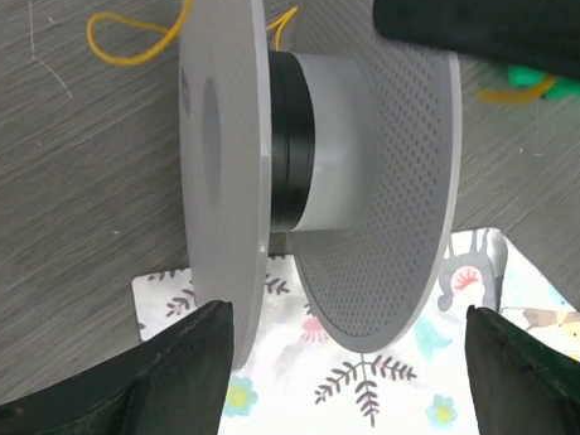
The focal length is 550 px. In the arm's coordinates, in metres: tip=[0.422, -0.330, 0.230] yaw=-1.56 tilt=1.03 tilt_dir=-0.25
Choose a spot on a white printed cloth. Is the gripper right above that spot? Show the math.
White printed cloth: at (347, 424)
Going straight down, the gripper lands at: (220, 307)
Offset right in the picture: about 0.086 m
Offset up in the picture: about -0.078 m
Picture right, in the arm's axes = (cos(yaw), sin(yaw)) = (cos(-1.56), sin(-1.56)) = (0.011, -1.000)
Picture up, in the arm's axes = (-sin(yaw), cos(yaw)) = (1.000, 0.011)
Move = offset right * picture right + offset up * picture up = 0.086 * (0.011, -1.000) + (-0.078) * (1.000, 0.011) = (-0.077, -0.087) m
Goal = tip + move = (0.422, -0.330) + (-0.077, -0.087) = (0.345, -0.417) m
Length of the move = sqrt((-0.077)^2 + (-0.087)^2) = 0.116 m
Lined up (within 0.02 m)? 0.116 >= 0.02, so no
